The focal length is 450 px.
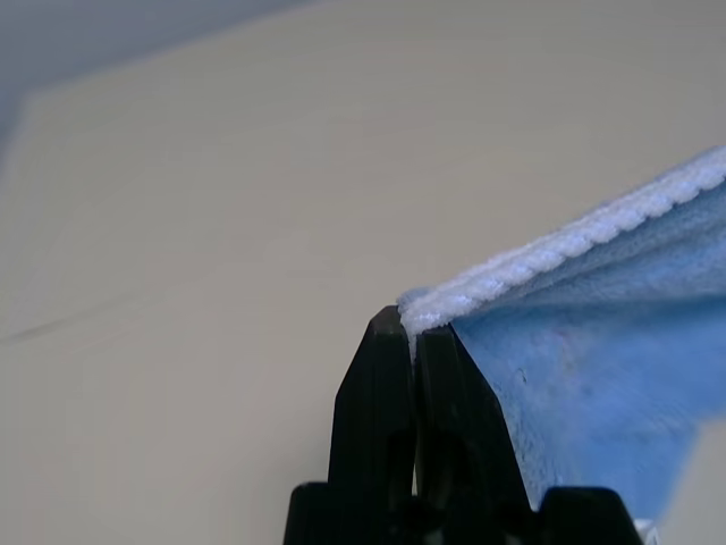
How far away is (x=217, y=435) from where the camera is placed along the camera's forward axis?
26.1 centimetres

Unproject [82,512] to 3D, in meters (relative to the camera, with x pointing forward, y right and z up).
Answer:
(0.246, -0.156, -0.132)

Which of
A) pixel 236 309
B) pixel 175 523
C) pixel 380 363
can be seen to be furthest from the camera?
pixel 236 309

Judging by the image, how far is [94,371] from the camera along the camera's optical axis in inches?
12.12

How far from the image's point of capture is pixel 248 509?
0.759 ft

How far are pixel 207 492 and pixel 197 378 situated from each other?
0.073 meters

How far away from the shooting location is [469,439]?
0.076m

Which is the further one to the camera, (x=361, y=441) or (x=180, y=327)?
(x=180, y=327)

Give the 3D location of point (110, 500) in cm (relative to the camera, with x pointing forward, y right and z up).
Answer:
(24.8, -14.1, -12.6)

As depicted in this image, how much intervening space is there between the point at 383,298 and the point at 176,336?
0.487 feet

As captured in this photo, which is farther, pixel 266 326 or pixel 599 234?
pixel 266 326

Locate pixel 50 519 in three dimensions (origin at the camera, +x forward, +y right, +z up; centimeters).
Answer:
(24.7, -17.4, -13.6)

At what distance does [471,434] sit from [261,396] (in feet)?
0.708

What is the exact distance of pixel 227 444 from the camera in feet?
0.840

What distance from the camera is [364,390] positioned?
0.289 ft

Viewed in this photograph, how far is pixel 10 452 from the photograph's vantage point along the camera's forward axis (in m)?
0.280

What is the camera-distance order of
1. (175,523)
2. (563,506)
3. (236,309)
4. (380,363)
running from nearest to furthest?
(563,506) < (380,363) < (175,523) < (236,309)

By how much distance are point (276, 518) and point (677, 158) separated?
366 millimetres

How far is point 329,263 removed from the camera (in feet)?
1.088

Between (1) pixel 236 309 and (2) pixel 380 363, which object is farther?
(1) pixel 236 309

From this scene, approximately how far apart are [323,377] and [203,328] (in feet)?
0.329

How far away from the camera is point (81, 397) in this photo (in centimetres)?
29.6
